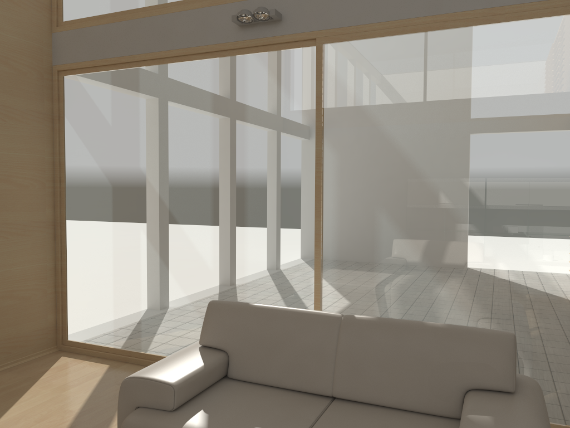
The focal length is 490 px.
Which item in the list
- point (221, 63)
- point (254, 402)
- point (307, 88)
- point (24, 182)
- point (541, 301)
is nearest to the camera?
point (254, 402)

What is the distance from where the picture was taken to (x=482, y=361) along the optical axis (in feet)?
7.90

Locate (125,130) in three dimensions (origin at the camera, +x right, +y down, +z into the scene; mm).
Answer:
(-1406, -739, 4352)

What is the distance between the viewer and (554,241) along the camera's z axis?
3.03 meters

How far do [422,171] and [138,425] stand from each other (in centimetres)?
230

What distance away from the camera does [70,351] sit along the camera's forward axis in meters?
4.68

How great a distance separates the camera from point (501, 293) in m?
3.16

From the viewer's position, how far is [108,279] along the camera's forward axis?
450 cm

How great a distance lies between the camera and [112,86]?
4.39m

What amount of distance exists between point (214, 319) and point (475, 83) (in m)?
2.23

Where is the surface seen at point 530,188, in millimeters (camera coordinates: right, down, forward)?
(1526, -161, 3072)

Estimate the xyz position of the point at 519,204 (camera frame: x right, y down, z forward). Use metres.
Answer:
(1.47, -0.06, 3.10)

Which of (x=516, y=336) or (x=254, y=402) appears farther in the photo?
(x=516, y=336)

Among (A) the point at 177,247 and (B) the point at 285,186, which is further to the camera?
(A) the point at 177,247

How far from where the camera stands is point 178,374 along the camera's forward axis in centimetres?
259

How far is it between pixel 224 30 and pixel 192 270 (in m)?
1.94

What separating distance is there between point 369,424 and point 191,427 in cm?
85

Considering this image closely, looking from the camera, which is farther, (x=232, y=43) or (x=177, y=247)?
(x=177, y=247)

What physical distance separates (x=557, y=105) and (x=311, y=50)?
66.2 inches

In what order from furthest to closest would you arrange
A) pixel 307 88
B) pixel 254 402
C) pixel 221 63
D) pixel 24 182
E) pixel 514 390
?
pixel 24 182, pixel 221 63, pixel 307 88, pixel 254 402, pixel 514 390

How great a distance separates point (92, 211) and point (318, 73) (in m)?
2.44

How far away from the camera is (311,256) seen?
12.1 feet

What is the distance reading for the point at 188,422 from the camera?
2.37m
